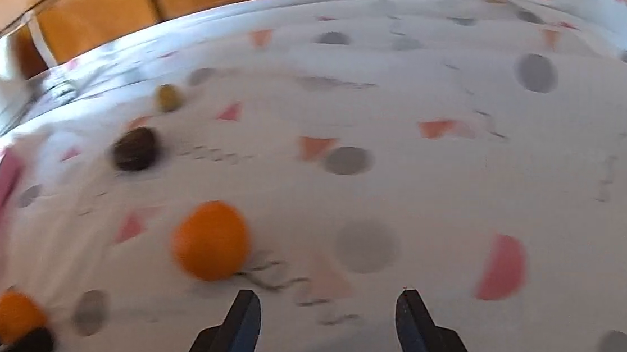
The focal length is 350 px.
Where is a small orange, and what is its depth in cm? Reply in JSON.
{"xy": [211, 246], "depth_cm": 15.4}
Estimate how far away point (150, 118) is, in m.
0.29
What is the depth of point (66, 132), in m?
0.31
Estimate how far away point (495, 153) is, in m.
0.20
